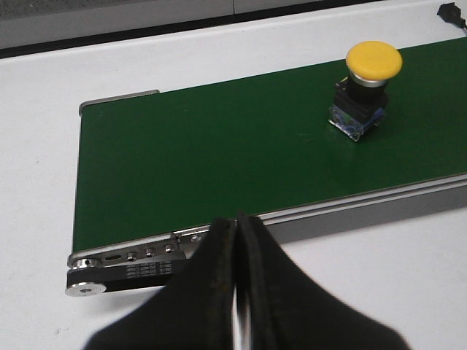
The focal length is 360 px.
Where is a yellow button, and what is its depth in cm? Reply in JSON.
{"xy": [373, 60], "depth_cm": 25.4}
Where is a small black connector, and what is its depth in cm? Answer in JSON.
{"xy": [449, 12], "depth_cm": 48.0}
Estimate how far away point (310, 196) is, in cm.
28.3
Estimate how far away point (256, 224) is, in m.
0.110
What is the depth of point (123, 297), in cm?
31.7
